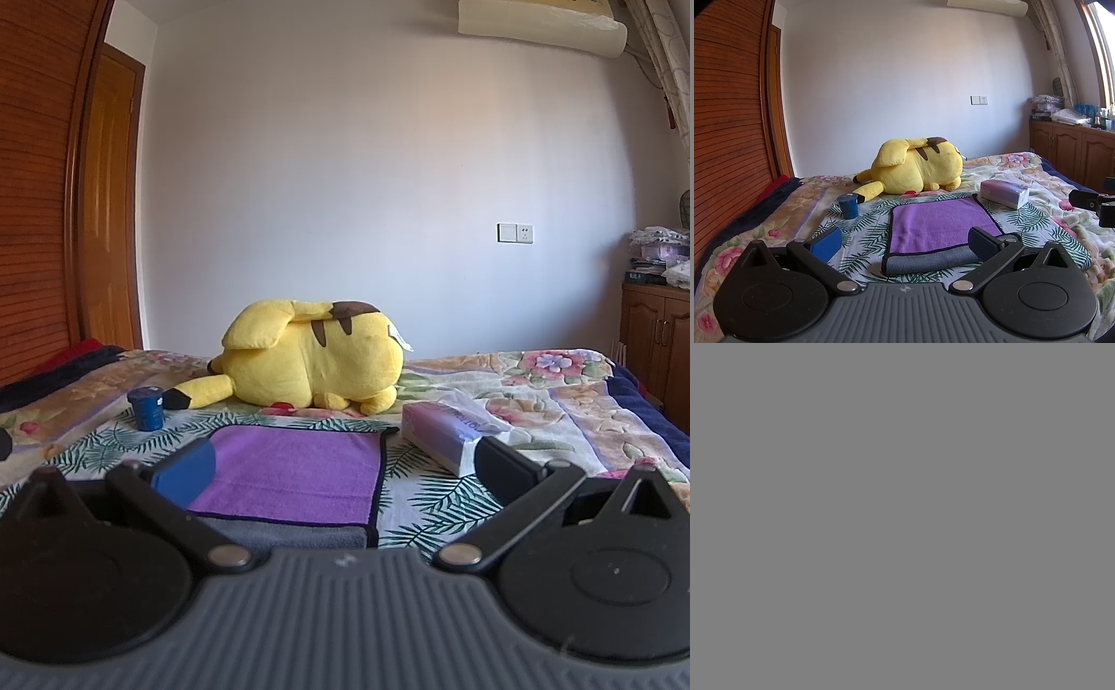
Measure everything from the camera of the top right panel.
What's the span of the blue cup at <848, 206> along its longest direction? 81mm
For the blue cup at <848, 206> and the yellow plush toy at <918, 166>, which is farther from the camera? the yellow plush toy
In this picture, how far from the camera is the purple towel at <938, 224>? 509mm
